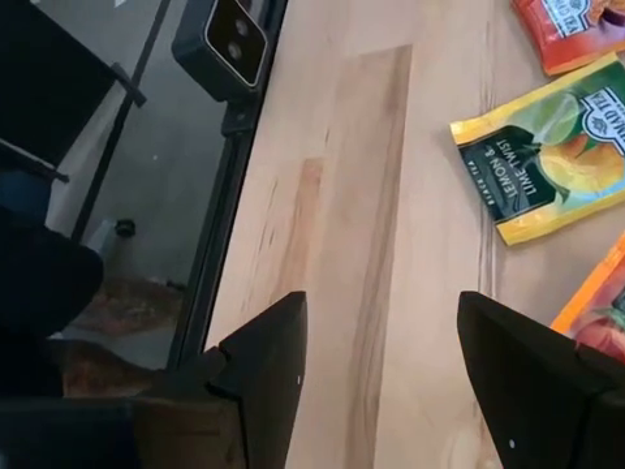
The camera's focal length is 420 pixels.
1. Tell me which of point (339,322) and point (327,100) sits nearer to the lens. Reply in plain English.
Looking at point (339,322) and point (327,100), what sits nearer the lens is point (339,322).
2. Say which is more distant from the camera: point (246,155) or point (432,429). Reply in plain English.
Comparing point (246,155) with point (432,429), the object at greater depth is point (246,155).
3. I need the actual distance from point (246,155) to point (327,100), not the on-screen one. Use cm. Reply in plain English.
The Euclidean distance from point (246,155) to point (327,100) measures 5.8 cm.
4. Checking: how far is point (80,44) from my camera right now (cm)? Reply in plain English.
Point (80,44) lies at roughly 181.6 cm from the camera.
